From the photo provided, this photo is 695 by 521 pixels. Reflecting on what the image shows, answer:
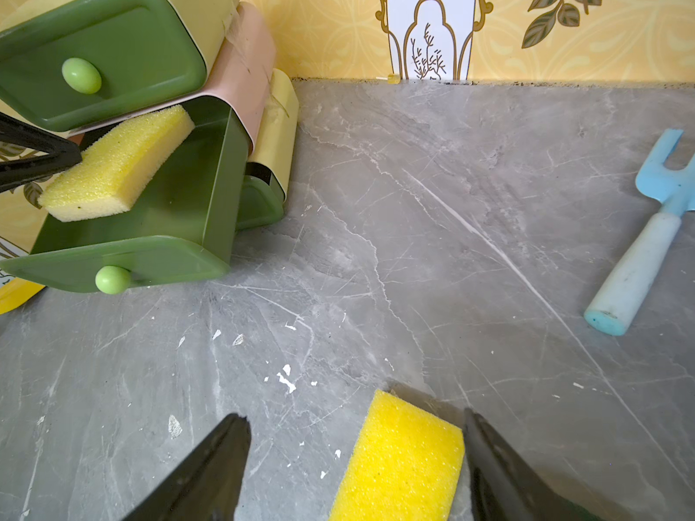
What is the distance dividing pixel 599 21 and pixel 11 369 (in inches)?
32.17

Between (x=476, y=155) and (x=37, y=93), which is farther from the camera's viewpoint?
(x=476, y=155)

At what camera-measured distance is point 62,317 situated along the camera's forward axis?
39.2 cm

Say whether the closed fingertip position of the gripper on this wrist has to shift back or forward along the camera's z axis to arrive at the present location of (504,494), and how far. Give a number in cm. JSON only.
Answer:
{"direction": "back", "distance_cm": 2.8}

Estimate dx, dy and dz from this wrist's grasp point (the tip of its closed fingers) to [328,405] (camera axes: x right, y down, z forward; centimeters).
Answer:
(-1.6, 6.4, 15.5)

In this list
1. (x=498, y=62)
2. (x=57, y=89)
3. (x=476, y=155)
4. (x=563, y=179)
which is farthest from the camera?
(x=498, y=62)

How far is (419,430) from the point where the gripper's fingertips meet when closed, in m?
0.137

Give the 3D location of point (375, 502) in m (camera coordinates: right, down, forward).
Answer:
(0.019, 0.147, 0.191)

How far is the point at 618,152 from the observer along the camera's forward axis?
30.4 centimetres

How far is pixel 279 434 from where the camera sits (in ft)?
0.814

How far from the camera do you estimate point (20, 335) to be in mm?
396

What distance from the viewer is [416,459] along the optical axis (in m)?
0.198

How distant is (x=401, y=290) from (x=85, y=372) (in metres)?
0.370

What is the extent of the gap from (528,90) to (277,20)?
425mm

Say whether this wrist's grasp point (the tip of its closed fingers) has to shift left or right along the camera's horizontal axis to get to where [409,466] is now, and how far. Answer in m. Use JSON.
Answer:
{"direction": "right", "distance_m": 0.042}

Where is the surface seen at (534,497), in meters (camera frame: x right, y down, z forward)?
(0.039, 0.047, 0.061)

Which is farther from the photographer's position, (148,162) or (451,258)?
(451,258)

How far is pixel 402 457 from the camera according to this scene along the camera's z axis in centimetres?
20.0

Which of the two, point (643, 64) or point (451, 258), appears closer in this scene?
point (451, 258)

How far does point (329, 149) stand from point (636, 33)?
0.379m

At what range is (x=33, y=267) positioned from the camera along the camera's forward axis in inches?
9.39

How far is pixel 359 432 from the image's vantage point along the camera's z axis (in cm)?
23.3

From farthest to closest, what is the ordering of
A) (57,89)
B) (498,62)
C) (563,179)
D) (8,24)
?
(498,62)
(563,179)
(57,89)
(8,24)

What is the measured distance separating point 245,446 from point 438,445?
0.152m

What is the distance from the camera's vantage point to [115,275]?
9.53 inches

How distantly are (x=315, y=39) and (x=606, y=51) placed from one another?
422mm

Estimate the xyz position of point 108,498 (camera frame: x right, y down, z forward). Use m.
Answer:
(-0.212, 0.196, 0.257)
